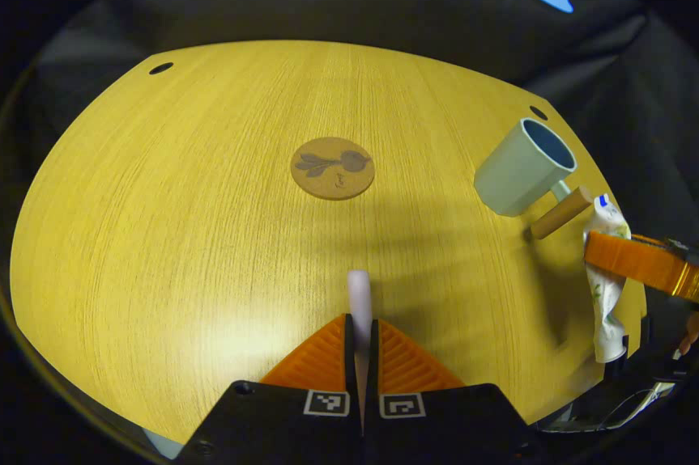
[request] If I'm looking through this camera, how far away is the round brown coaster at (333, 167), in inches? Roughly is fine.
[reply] 10 inches
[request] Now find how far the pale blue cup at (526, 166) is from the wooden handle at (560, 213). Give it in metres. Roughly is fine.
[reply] 0.06 metres
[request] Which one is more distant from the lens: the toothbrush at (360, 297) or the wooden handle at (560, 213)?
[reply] the wooden handle
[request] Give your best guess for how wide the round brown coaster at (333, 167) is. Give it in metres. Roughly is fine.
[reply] 0.08 metres
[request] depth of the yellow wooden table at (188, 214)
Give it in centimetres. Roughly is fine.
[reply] 19 centimetres
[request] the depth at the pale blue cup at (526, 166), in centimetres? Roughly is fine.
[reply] 19 centimetres
